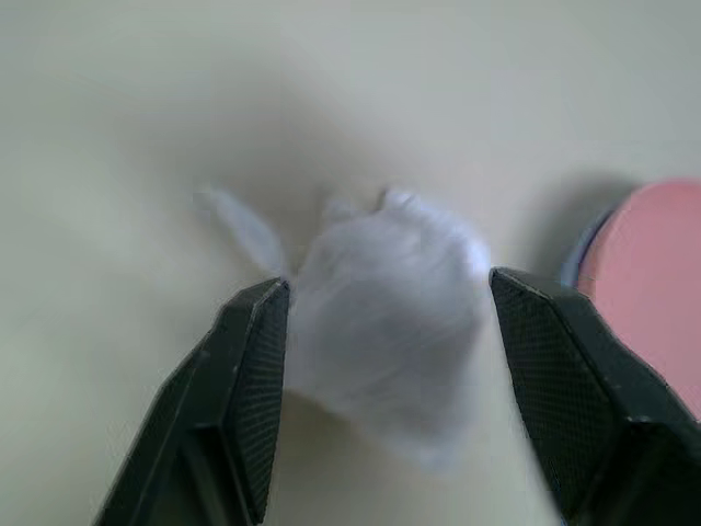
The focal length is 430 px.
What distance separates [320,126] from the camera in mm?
173

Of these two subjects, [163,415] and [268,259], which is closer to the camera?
[163,415]

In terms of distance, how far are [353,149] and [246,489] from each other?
0.137 m

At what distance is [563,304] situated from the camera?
0.072 meters

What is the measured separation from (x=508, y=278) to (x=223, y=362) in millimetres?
59

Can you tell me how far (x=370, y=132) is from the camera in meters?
0.182

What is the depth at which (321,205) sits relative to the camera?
0.157 meters

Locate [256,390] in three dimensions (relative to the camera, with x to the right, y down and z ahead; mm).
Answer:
(-14, 21, 71)

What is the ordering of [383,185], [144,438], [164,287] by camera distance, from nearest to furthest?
[144,438] → [164,287] → [383,185]

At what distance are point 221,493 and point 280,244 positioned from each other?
3.59 inches

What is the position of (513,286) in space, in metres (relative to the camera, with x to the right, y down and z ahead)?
(0.034, 0.005, 0.088)

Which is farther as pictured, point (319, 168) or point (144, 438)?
point (319, 168)

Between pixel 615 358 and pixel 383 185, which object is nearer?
pixel 615 358

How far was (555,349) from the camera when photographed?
0.227ft

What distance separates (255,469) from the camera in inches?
2.67

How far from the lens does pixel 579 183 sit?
22.2 cm

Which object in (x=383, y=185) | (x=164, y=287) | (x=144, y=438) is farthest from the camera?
(x=383, y=185)

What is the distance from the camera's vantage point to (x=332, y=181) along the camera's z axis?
16.5 cm

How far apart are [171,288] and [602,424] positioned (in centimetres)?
11.5

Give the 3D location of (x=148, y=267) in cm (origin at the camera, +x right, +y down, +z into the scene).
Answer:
(-6.0, 0.2, 13.1)

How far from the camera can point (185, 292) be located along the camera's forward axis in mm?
132
